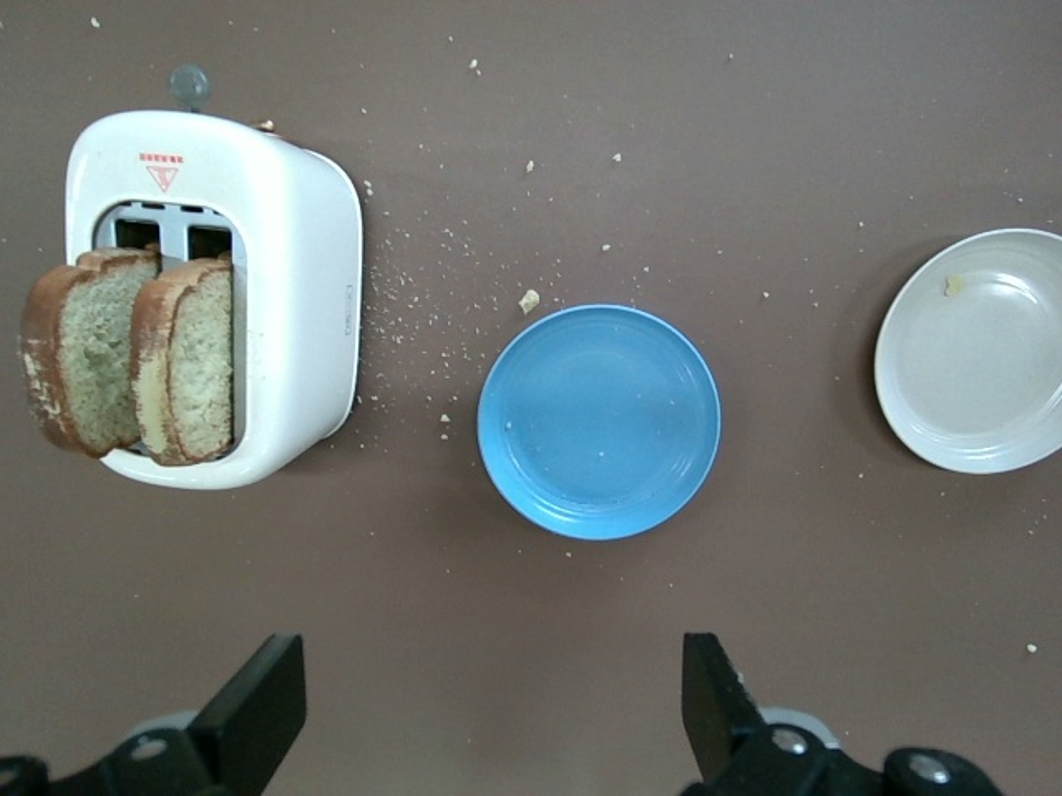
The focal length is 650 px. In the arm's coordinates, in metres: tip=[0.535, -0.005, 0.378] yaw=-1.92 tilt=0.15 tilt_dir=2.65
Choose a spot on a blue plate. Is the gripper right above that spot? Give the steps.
Blue plate: at (599, 420)
Where the gripper would land: (533, 372)
Offset right in the image ≈ 0.054 m
Offset up in the image ≈ -0.043 m
Image right, in the arm's axes = (cos(yaw), sin(yaw)) = (cos(-1.92), sin(-1.92)) = (-0.342, -0.940)
Image up, in the arm's axes = (-sin(yaw), cos(yaw)) = (0.940, -0.342)
Move = offset right * image right + offset up * image up = 0.054 * (-0.342, -0.940) + (-0.043) * (0.940, -0.342) = (-0.059, -0.036) m
New position = tip + move = (0.535, -0.005) + (-0.059, -0.036) = (0.476, -0.041) m
Length of the move = sqrt((-0.059)^2 + (-0.036)^2) = 0.069 m
Lined up (within 0.02 m)? 0.069 >= 0.02, so no
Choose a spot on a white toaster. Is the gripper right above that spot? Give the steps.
White toaster: at (299, 299)
Where the gripper would land: (533, 372)
Offset right in the image ≈ -0.137 m
Offset up in the image ≈ 0.072 m
Image right, in the arm's axes = (cos(yaw), sin(yaw)) = (cos(-1.92), sin(-1.92)) = (-0.342, -0.940)
Image up, in the arm's axes = (-sin(yaw), cos(yaw)) = (0.940, -0.342)
Move = offset right * image right + offset up * image up = -0.137 * (-0.342, -0.940) + 0.072 * (0.940, -0.342) = (0.115, 0.104) m
New position = tip + move = (0.535, -0.005) + (0.115, 0.104) = (0.650, 0.099) m
Length of the move = sqrt(0.115^2 + 0.104^2) = 0.155 m
Lined up (within 0.02 m)? 0.155 >= 0.02, so no
